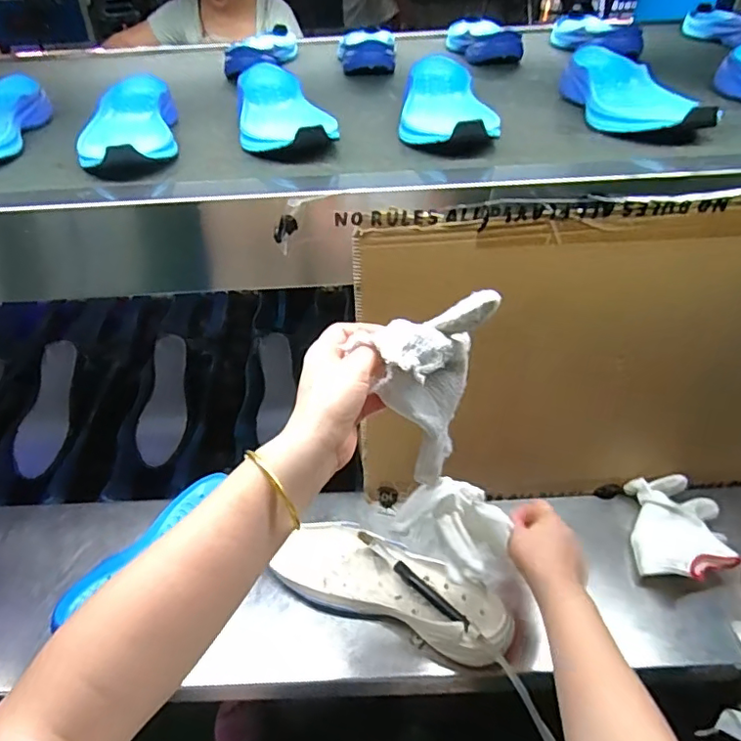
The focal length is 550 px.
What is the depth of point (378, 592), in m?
0.587
